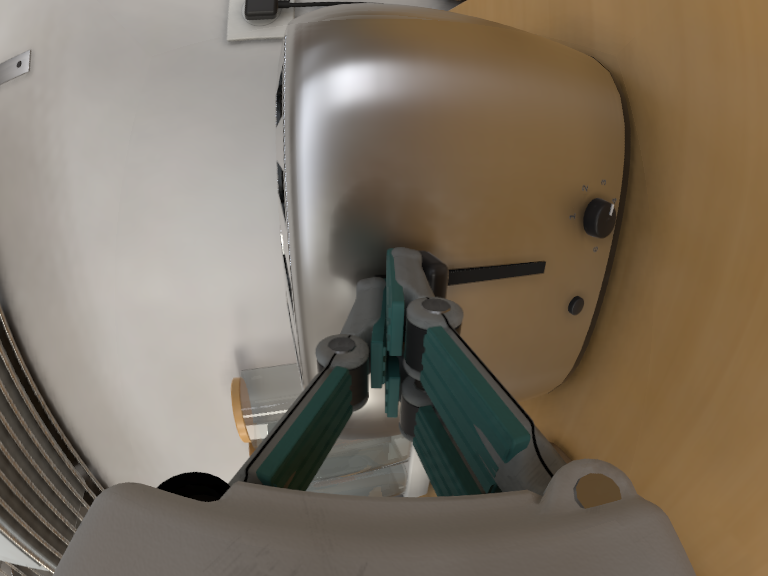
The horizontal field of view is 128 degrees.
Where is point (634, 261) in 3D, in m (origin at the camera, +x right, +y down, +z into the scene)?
(0.173, -0.018, 0.192)

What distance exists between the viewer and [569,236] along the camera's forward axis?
0.587ft

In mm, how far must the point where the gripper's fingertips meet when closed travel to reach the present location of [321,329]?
45

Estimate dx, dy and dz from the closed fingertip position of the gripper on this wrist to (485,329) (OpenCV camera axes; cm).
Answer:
(5.6, 1.3, 5.5)

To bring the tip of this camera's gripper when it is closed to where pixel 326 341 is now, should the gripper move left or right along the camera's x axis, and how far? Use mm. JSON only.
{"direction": "left", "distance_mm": 17}

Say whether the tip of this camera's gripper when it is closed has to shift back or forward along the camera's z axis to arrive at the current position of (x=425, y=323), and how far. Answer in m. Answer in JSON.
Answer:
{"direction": "back", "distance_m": 0.048}

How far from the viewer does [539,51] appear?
0.464 feet

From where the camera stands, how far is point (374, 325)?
0.347 feet

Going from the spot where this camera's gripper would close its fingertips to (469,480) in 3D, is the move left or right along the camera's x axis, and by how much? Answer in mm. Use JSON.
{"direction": "right", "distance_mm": 18}

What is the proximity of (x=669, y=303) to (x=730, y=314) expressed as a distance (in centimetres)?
4.6

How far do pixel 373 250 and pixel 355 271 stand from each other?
1.2 centimetres

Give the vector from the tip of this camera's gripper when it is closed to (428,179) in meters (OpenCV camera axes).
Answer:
(0.018, -0.057, 0.011)

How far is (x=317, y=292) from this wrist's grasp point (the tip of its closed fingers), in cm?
4.0

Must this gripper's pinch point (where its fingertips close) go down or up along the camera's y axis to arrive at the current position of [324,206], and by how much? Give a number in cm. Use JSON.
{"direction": "up", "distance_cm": 4.4}

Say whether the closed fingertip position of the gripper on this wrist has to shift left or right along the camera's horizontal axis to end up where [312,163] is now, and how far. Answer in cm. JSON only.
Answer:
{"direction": "left", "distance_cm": 3.0}

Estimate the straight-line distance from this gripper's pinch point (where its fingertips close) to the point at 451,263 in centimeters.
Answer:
4.9

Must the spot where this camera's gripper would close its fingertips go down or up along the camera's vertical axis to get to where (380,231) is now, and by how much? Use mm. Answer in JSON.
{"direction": "up", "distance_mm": 35}

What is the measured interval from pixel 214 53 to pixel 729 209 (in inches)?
20.08

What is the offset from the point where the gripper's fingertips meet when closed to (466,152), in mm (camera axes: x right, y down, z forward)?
(35, -71, 11)

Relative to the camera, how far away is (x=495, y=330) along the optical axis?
7.41 inches
